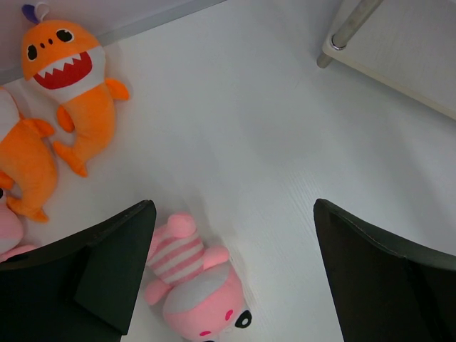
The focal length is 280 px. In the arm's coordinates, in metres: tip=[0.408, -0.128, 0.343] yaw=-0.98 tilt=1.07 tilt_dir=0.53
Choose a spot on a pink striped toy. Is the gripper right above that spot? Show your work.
Pink striped toy: at (204, 303)
Spot straight below the gripper: (216, 221)
Error right in the picture ~ -0.017 m
Error up in the picture ~ -0.108 m
Picture right, in the arm's axes = (cos(yaw), sin(yaw)) = (cos(-0.98), sin(-0.98)) = (0.557, -0.830)
Picture up, in the arm's axes = (-sin(yaw), cos(yaw)) = (0.830, 0.557)
Move = error right * picture right + error up * picture up = -0.017 * (0.557, -0.830) + (-0.108) * (0.830, 0.557) = (-0.099, -0.046) m
New position = tip + move = (0.408, -0.128) + (-0.099, -0.046) = (0.309, -0.174) m
Length of the move = sqrt((-0.099)**2 + (-0.046)**2) = 0.109 m
Lined up (within 0.02 m)? 0.109 >= 0.02, so no
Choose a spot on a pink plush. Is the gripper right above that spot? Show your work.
Pink plush: at (11, 231)
Spot straight below the gripper: (216, 221)
Error right in the picture ~ -0.295 m
Error up in the picture ~ -0.016 m
Picture right, in the arm's axes = (cos(yaw), sin(yaw)) = (cos(-0.98), sin(-0.98)) = (0.557, -0.830)
Picture up, in the arm's axes = (-sin(yaw), cos(yaw)) = (0.830, 0.557)
Move = error right * picture right + error up * picture up = -0.295 * (0.557, -0.830) + (-0.016) * (0.830, 0.557) = (-0.178, 0.236) m
New position = tip + move = (0.408, -0.128) + (-0.178, 0.236) = (0.230, 0.108) m
Length of the move = sqrt((-0.178)**2 + 0.236**2) = 0.296 m
Lined up (within 0.02 m)? 0.296 >= 0.02, so no
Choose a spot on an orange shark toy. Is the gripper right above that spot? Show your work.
Orange shark toy: at (64, 58)
Spot straight below the gripper: (216, 221)
Error right in the picture ~ -0.215 m
Error up in the picture ~ 0.219 m
Picture right, in the arm's axes = (cos(yaw), sin(yaw)) = (cos(-0.98), sin(-0.98)) = (0.557, -0.830)
Picture up, in the arm's axes = (-sin(yaw), cos(yaw)) = (0.830, 0.557)
Move = error right * picture right + error up * picture up = -0.215 * (0.557, -0.830) + 0.219 * (0.830, 0.557) = (0.062, 0.300) m
New position = tip + move = (0.408, -0.128) + (0.062, 0.300) = (0.470, 0.172) m
Length of the move = sqrt(0.062**2 + 0.300**2) = 0.306 m
Lined up (within 0.02 m)? 0.306 >= 0.02, so no
